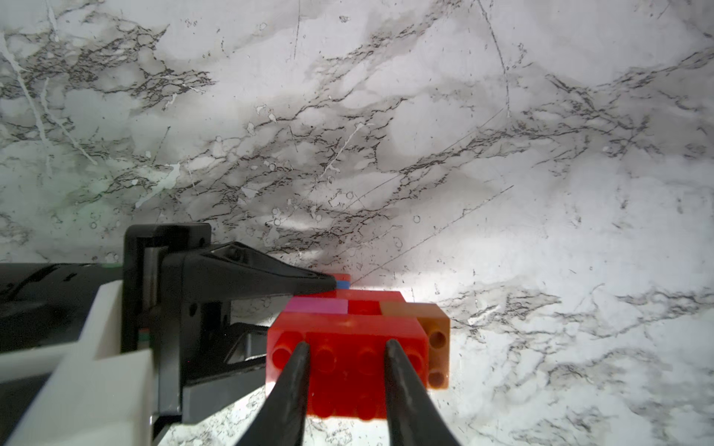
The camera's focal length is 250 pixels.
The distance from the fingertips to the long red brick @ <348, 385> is 0.8 cm.
